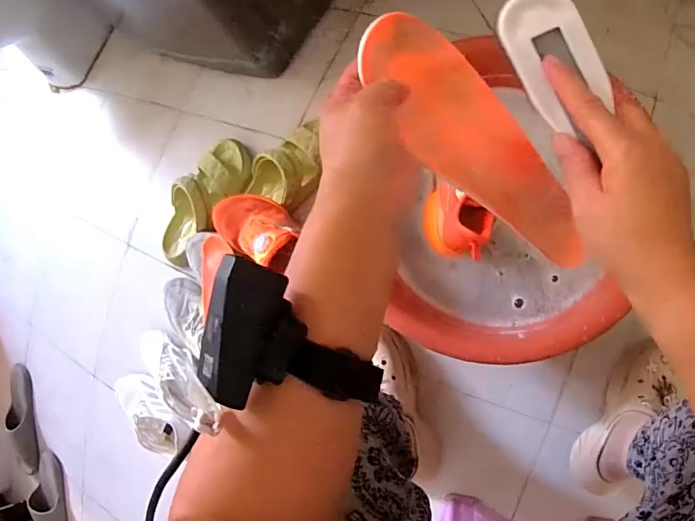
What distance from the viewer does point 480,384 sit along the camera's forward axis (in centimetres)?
72.2

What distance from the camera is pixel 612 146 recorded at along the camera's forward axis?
0.23 meters

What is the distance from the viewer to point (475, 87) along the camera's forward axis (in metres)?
0.33

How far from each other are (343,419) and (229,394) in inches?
2.80

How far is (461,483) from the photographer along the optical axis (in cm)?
70.9

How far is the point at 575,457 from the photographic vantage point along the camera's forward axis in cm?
64.1

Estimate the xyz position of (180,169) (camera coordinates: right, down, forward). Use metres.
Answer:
(-0.350, -0.180, 0.939)

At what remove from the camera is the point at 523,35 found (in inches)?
9.86

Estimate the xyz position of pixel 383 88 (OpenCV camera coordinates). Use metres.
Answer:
(0.018, -0.106, 0.287)

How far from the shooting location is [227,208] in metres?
0.78

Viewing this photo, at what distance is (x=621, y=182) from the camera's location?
22.1 centimetres

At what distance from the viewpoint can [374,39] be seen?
0.990ft

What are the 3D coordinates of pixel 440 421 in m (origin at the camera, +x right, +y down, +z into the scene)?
(0.140, 0.256, 0.732)
